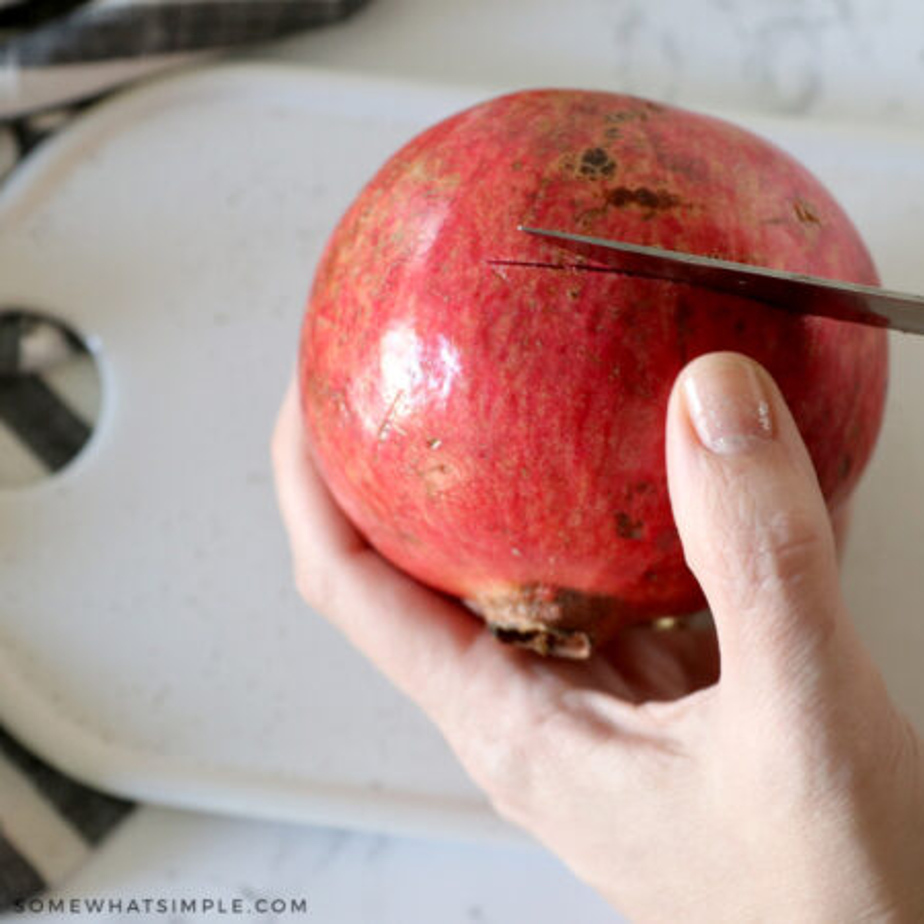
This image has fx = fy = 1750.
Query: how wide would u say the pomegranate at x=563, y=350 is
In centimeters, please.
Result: 9.6 centimeters
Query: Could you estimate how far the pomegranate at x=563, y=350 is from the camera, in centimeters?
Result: Roughly 28.6 centimeters.
